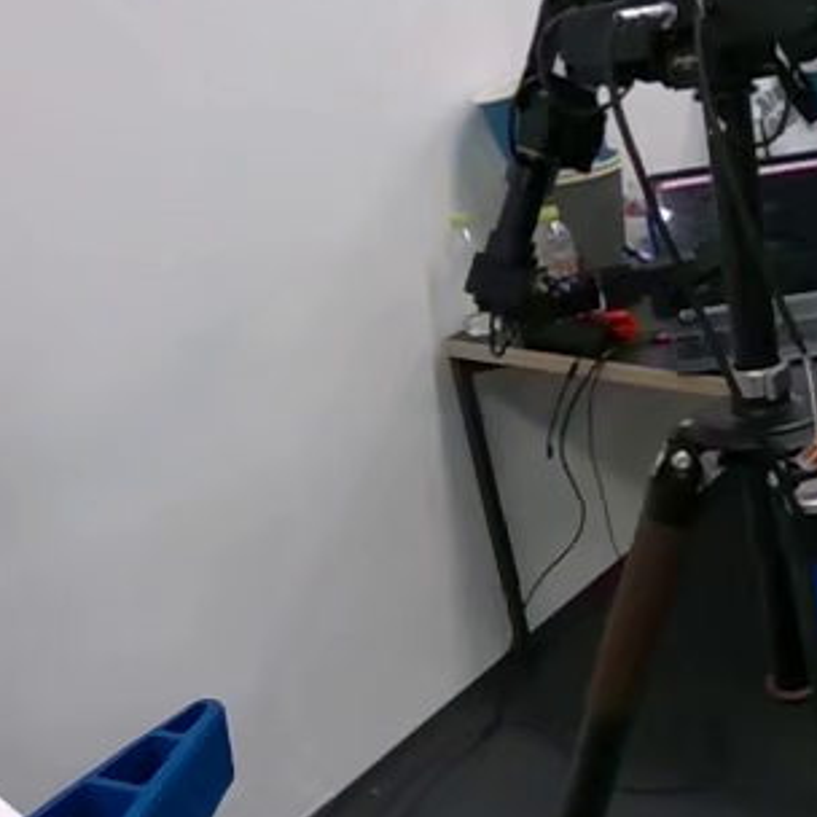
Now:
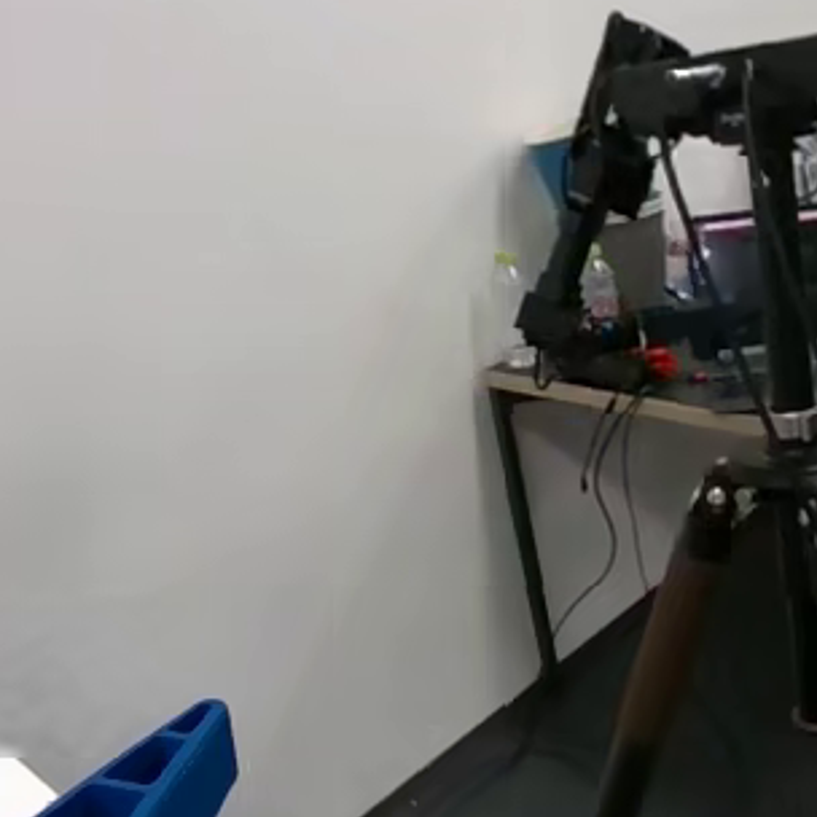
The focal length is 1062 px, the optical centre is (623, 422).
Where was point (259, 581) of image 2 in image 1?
[218, 563]
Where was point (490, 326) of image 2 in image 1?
[448, 294]
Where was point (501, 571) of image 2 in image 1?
[468, 542]
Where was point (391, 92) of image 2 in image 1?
[333, 53]
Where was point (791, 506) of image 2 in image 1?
[759, 468]
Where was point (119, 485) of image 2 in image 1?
[66, 469]
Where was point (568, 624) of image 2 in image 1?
[538, 594]
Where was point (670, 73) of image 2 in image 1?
[618, 15]
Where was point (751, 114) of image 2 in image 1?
[704, 55]
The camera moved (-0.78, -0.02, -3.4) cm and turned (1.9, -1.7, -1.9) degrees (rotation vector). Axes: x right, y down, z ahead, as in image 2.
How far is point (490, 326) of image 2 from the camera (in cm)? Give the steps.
Same point in image 1: (448, 294)
Lens distortion: small
Corrected for the turn = (448, 294) rotated by (-1.9, 1.7, 1.9) degrees = (484, 325)
Shift in x = 484 - 490 = -6 px, too small to triangulate
Estimated depth ≈ 185.4 cm
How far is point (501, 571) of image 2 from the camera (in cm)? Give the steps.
Same point in image 1: (468, 542)
Lens distortion: small
Corrected for the turn = (468, 542) rotated by (-1.9, 1.7, 1.9) degrees = (495, 573)
Shift in x = 495 - 501 = -6 px, too small to triangulate
Estimated depth ≈ 197.9 cm
